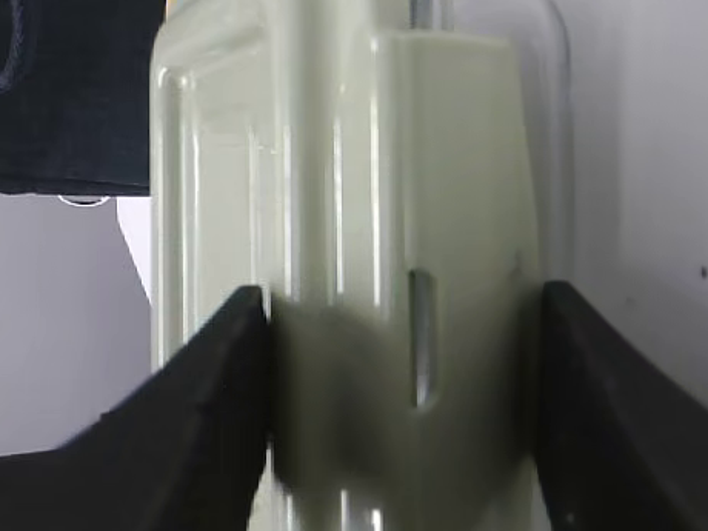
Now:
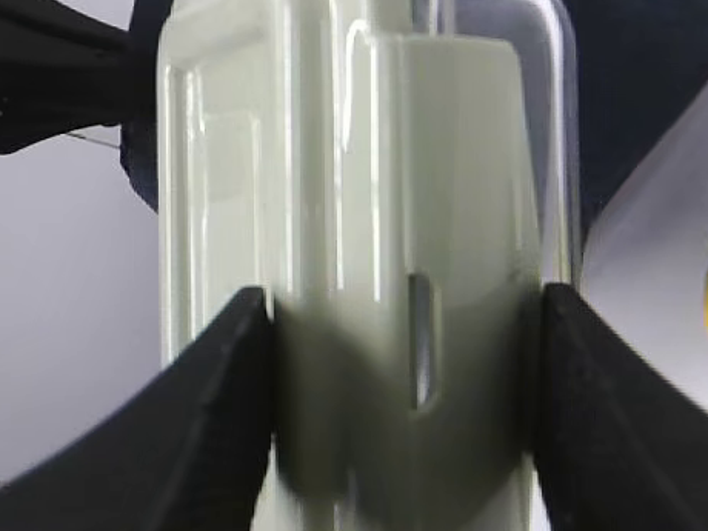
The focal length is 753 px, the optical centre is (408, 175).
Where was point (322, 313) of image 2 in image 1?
moved
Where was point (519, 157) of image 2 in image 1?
moved
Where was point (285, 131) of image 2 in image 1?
moved
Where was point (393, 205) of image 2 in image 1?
moved
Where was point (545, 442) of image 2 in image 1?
on the gripper
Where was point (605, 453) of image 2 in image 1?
on the gripper
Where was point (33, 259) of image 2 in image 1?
out of view
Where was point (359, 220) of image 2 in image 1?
moved
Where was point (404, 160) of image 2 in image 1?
moved
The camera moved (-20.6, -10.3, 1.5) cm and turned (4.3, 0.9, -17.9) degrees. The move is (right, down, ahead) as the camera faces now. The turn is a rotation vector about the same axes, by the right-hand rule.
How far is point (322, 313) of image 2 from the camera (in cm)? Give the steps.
In image 1: it moved, so can't triangulate
Depth by eye ≈ 10.2 cm
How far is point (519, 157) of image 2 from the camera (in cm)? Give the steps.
In image 1: it moved, so can't triangulate
Depth by eye ≈ 10.8 cm
